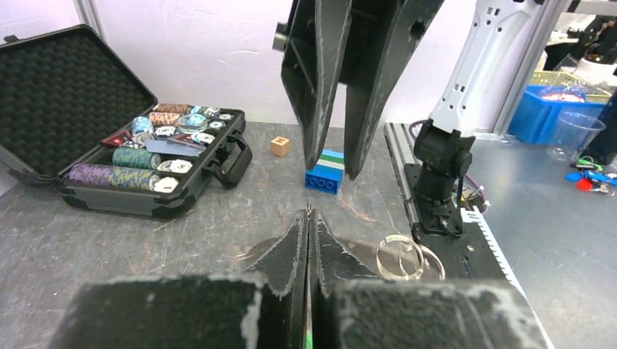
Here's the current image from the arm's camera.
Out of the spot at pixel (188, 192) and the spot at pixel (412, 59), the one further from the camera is the spot at pixel (412, 59).
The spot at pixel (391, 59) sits 156 mm from the camera.
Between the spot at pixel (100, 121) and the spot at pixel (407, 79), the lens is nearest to the spot at pixel (100, 121).
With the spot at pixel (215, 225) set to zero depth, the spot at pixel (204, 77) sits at 287 mm.
